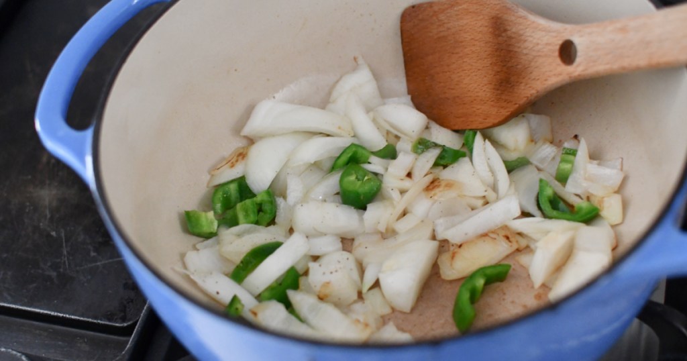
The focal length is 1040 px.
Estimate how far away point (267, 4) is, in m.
0.511
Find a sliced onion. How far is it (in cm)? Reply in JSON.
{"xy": [293, 120], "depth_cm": 50.8}
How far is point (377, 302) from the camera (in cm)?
45.1
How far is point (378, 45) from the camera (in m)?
0.536
